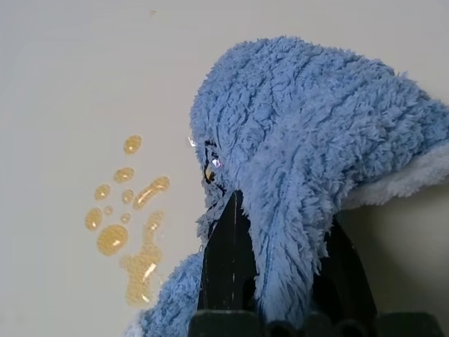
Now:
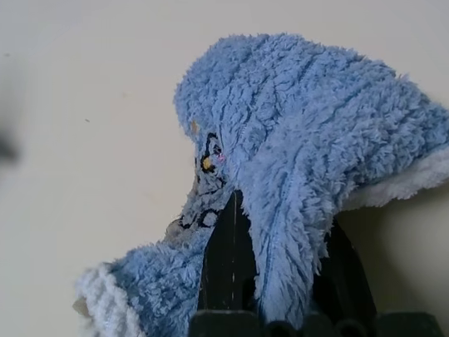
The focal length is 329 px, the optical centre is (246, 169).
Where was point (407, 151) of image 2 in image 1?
moved
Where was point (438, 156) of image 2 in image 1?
moved
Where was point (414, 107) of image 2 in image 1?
moved
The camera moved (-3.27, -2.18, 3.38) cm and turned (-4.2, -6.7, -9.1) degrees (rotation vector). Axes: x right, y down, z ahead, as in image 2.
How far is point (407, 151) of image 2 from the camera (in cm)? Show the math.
Same point in image 1: it moved, so can't triangulate
Depth ≈ 9.6 cm
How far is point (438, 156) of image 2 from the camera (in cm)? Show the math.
Same point in image 1: it moved, so can't triangulate
Depth ≈ 10.0 cm
